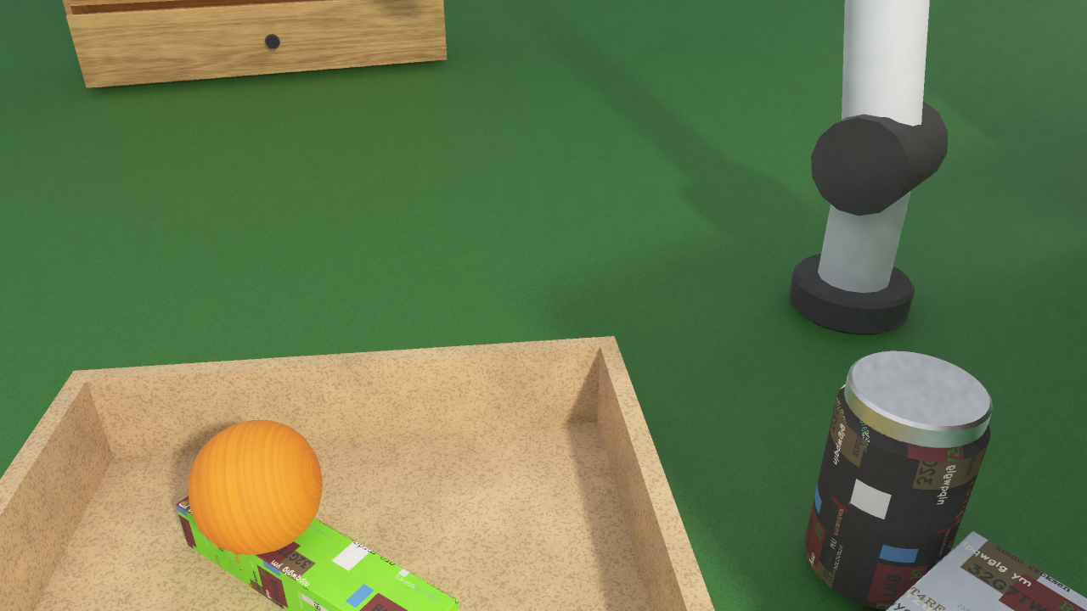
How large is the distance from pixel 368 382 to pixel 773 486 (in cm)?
30.9

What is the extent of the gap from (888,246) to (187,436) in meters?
0.625

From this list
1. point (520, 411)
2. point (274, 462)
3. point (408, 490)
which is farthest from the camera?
point (520, 411)

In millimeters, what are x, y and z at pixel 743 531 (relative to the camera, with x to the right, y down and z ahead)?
(137, 155, 553)

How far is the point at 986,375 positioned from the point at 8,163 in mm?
1290

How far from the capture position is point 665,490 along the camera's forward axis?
1.578 feet

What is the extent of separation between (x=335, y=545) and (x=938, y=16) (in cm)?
223.5

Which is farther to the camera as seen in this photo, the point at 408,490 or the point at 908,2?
the point at 908,2

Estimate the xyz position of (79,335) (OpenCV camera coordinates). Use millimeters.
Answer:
(-443, 29, 772)

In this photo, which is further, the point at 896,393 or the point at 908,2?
the point at 908,2

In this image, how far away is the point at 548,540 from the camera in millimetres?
542

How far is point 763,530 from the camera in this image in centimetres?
55.4

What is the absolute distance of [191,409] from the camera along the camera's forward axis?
0.601 m

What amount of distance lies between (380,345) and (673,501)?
372 mm

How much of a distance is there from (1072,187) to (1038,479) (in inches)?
26.56

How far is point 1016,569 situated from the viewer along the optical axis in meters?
0.438

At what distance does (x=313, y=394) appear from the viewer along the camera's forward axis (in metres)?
0.607

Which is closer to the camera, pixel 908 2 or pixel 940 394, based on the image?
pixel 940 394

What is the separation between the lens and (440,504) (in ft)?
1.875

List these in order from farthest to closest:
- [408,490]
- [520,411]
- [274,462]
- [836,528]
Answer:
[520,411] > [408,490] > [836,528] > [274,462]

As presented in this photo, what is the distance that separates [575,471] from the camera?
0.601 meters

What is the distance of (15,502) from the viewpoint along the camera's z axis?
0.480m

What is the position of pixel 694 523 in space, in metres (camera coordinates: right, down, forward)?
(0.104, 0.151, 0.560)
